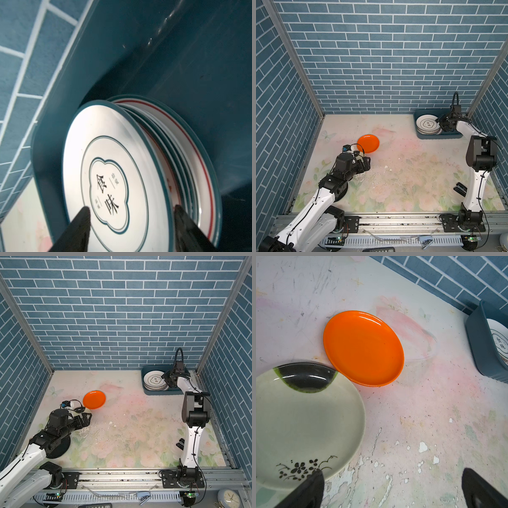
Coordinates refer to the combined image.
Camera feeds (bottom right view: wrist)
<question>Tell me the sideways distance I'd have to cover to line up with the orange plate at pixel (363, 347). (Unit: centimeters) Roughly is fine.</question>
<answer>My estimate is 5 cm left.</answer>
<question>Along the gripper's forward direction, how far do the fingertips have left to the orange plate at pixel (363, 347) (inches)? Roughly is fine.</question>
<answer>Estimated 9 in.</answer>
